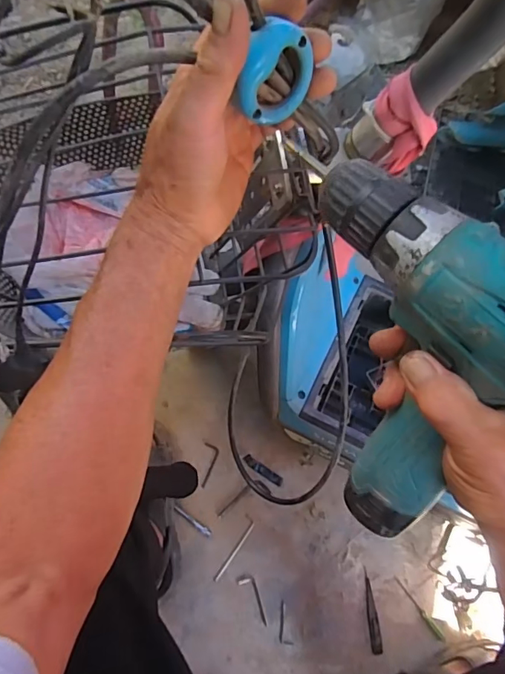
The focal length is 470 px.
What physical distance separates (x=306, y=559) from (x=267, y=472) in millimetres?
153

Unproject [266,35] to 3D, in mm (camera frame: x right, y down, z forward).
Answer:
(8, -165, 259)

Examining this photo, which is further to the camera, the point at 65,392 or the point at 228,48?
the point at 65,392

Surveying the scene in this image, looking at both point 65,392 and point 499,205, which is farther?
point 499,205

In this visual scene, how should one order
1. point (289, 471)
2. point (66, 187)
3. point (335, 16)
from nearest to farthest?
point (66, 187), point (289, 471), point (335, 16)

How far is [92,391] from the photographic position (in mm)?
273

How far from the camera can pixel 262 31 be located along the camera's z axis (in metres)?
0.26

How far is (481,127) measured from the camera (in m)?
1.08

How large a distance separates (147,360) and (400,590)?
70.8 centimetres

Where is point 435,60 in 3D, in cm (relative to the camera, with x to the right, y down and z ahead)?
(12.0, -18.2, 31.0)

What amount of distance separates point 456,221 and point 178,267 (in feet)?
0.54

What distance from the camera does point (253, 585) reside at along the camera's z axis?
2.529 feet

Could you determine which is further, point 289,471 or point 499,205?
point 499,205

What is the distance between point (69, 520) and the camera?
0.851 ft

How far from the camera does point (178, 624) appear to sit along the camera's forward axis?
2.457 feet

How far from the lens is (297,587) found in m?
0.77

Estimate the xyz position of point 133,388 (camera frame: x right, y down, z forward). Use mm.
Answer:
(-74, 32, 291)

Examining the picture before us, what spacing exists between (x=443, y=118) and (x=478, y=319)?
1.20m

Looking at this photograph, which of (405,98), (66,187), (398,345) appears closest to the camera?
(398,345)

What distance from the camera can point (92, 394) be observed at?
0.27 m

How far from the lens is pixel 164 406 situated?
86.1 cm

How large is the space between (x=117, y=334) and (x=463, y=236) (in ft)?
0.64

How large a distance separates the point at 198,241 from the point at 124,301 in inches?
2.48
